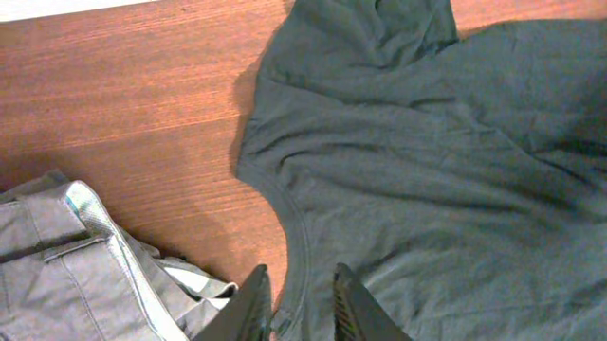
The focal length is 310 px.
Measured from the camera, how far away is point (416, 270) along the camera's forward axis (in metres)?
0.372

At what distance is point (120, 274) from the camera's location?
0.847 ft

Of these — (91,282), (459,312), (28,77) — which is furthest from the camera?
(459,312)

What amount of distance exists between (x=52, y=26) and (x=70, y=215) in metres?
0.229

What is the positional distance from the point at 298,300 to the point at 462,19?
408 mm

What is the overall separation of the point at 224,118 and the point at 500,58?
0.362 m

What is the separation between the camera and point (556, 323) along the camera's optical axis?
1.283 feet

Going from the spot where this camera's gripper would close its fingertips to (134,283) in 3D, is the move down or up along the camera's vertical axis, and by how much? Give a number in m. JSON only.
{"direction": "down", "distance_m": 0.065}

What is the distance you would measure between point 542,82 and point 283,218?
385 mm

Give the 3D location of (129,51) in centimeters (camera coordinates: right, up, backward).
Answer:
(-19.7, 13.4, -34.3)

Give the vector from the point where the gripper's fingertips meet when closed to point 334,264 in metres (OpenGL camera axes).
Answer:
(0.036, -0.076, -0.264)

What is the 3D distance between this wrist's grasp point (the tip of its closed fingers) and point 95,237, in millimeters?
234

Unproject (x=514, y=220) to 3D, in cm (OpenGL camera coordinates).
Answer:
(26.9, -6.3, -39.1)

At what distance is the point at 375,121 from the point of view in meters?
0.374

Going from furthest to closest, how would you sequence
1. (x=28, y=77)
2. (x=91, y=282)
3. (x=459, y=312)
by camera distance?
1. (x=459, y=312)
2. (x=28, y=77)
3. (x=91, y=282)

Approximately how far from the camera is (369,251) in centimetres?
36.6

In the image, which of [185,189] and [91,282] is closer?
[91,282]

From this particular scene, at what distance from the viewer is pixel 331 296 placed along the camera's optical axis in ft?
1.172

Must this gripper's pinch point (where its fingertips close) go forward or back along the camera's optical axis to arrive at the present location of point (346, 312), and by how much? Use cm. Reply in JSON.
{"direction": "back", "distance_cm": 2.5}

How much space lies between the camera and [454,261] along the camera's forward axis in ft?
1.241

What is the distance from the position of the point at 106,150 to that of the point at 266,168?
0.574 feet

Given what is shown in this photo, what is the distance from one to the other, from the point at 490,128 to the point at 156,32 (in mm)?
422

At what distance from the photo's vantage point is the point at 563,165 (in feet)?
1.322

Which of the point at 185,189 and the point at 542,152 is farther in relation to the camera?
the point at 542,152

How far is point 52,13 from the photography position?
0.334 meters

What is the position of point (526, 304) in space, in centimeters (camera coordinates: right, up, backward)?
(28.3, -17.0, -38.8)
